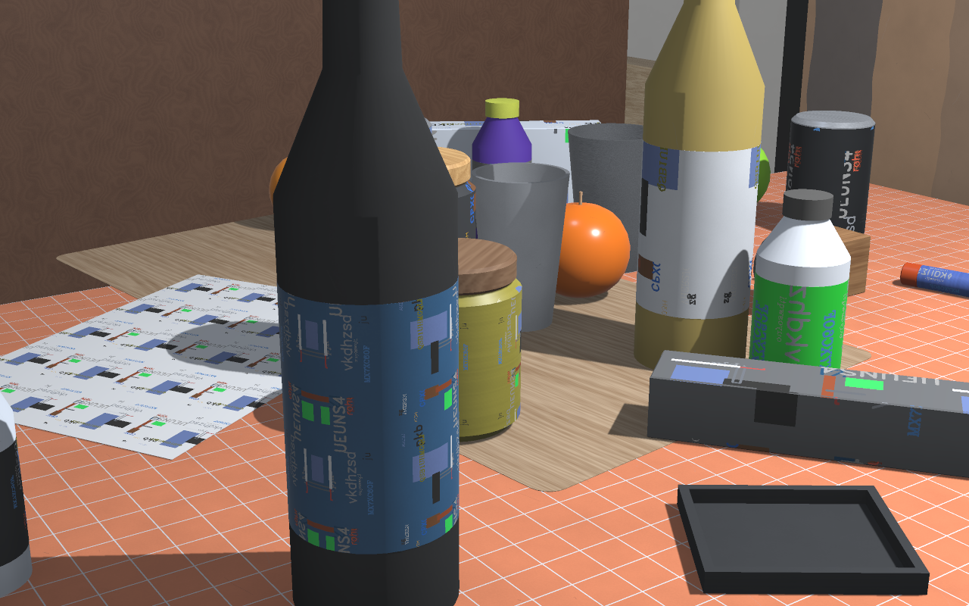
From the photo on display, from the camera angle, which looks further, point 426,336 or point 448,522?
point 448,522

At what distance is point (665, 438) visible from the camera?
73.8 centimetres

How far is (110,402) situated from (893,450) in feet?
1.537

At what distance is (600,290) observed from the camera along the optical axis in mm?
975

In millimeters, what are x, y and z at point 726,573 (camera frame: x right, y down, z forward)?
(110, 123, 575)

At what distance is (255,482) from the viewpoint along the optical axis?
2.246 feet

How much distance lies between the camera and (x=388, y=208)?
48.8 centimetres

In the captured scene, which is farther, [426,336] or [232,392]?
[232,392]

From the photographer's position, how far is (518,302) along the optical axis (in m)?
0.730

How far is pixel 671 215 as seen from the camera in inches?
31.81

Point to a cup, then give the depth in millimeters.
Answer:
[525, 227], 886 millimeters

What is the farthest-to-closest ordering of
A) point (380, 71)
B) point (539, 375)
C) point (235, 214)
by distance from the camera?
point (235, 214) → point (539, 375) → point (380, 71)

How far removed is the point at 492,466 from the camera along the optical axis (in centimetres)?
70.4

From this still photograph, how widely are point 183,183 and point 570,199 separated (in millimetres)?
465

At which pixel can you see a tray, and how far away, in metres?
(798, 541), 0.619 metres

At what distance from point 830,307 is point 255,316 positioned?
42.0 cm

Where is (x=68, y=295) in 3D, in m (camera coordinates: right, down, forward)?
(-0.328, -0.006, 0.997)

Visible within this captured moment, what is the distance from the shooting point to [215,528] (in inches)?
25.04

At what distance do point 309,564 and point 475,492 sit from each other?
0.485 feet
